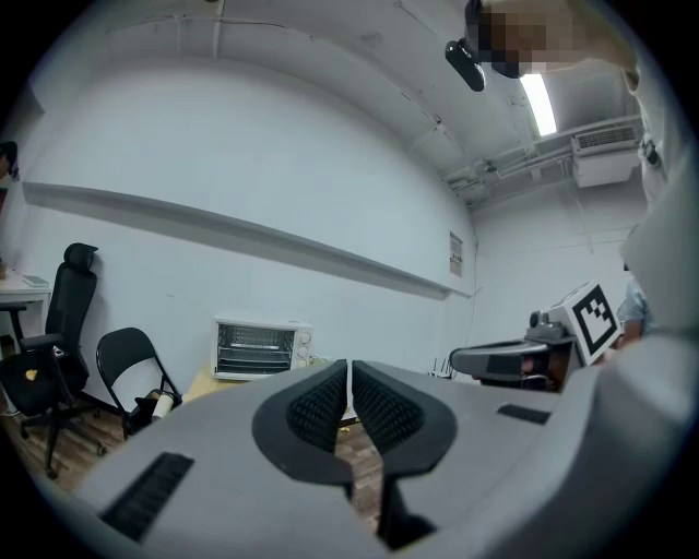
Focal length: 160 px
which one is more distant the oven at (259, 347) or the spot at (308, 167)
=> spot at (308, 167)
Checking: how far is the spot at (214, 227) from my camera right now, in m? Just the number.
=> 0.854
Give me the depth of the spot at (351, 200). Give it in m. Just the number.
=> 1.198
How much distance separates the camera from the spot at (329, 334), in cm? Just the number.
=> 121.7
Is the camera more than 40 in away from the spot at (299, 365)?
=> no
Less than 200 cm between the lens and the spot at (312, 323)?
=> yes
